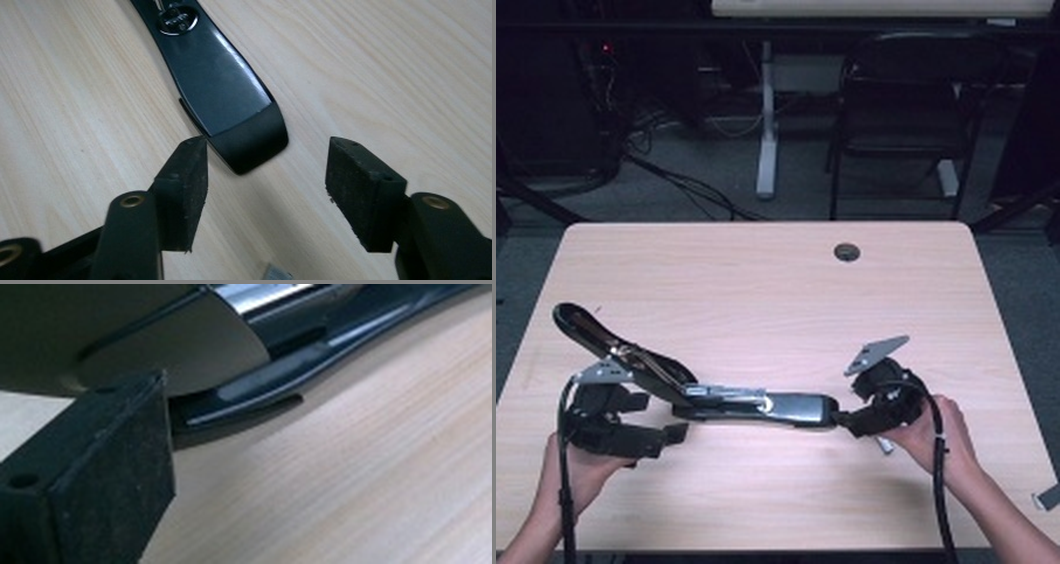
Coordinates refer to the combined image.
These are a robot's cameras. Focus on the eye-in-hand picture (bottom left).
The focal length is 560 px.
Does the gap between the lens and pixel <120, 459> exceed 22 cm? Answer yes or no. no
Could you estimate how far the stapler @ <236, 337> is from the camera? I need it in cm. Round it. 14 cm
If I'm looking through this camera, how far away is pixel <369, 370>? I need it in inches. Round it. 8 in
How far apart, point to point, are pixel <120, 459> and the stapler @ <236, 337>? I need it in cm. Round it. 6 cm
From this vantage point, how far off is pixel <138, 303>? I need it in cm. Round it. 11 cm
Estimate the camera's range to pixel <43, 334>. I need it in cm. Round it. 11 cm
